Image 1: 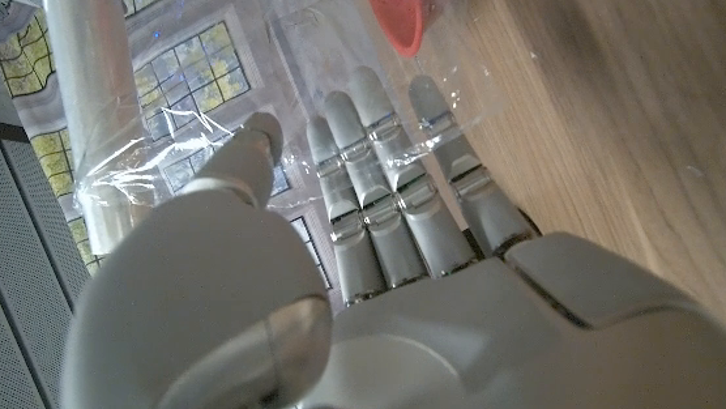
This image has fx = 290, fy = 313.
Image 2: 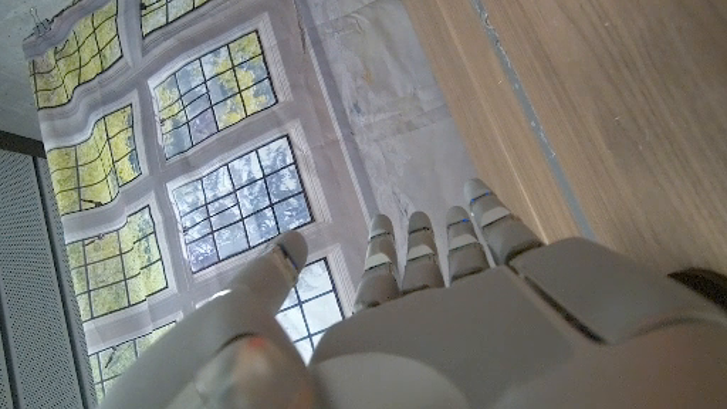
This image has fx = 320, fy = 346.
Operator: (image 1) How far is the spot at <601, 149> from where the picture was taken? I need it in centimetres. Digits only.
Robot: 15.5
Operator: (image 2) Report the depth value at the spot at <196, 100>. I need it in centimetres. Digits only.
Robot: 66.9
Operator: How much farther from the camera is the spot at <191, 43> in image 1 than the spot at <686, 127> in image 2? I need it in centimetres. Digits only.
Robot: 54.5
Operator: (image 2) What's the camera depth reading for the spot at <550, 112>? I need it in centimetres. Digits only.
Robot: 26.3
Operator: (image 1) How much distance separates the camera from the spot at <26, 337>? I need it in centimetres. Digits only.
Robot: 112.4
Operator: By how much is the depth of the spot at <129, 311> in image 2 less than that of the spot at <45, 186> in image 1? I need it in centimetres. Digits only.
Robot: 71.5
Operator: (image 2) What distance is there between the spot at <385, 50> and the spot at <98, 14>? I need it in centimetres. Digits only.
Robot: 72.9
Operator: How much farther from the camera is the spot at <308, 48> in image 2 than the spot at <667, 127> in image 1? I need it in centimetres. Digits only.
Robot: 51.6
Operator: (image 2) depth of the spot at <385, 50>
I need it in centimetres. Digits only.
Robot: 61.1
